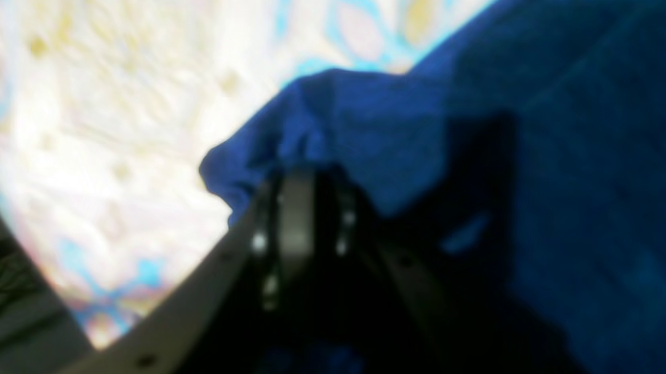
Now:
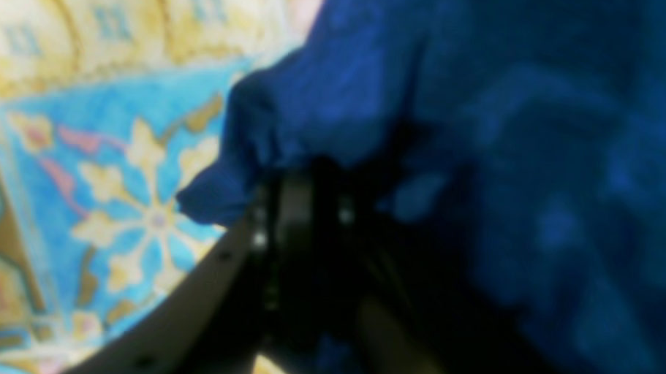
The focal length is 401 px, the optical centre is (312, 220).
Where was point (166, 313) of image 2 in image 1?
on the gripper
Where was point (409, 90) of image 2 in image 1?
moved
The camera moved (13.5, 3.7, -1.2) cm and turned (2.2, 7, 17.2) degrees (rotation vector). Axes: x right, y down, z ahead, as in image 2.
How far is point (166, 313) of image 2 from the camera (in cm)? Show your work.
Match in image 1: it moves with the camera, so can't triangulate
Estimated depth ≈ 6.6 cm
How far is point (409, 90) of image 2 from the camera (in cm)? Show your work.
Match in image 1: it moved, so can't triangulate
Estimated depth ≈ 10.5 cm
